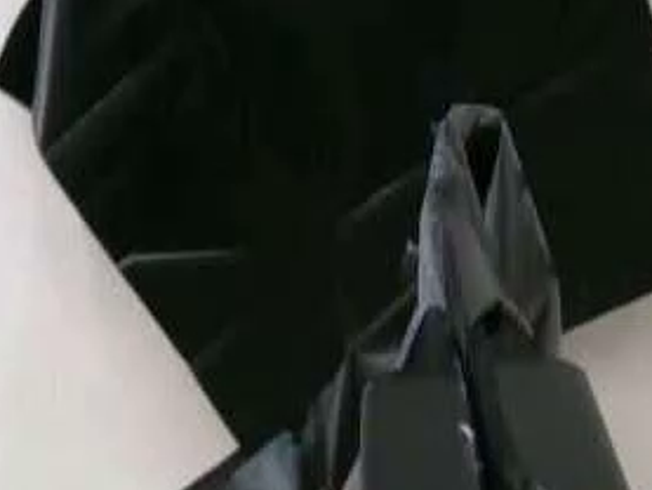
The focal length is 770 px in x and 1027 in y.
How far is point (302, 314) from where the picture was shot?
0.478 m

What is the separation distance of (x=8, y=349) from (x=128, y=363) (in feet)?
0.264

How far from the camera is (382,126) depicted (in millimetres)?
436

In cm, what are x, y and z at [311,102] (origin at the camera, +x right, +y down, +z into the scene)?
(-0.7, -5.8, 43.4)

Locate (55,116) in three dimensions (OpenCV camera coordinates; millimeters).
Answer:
(-146, -51, 431)

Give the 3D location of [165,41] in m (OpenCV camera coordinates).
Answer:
(-0.084, -0.080, 0.423)

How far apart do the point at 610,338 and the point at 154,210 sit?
0.301m

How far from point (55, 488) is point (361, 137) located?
12.28 inches

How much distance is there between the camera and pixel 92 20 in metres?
0.420

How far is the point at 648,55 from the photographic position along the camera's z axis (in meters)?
0.402

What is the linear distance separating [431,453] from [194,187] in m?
0.359

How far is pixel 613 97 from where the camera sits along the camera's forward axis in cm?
41.3

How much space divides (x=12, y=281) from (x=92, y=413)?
87 millimetres

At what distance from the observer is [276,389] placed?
1.617ft

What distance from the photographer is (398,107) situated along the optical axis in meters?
0.431

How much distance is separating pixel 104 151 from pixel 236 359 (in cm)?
12.3

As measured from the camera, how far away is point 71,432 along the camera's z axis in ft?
1.804

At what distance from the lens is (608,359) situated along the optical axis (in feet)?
1.668
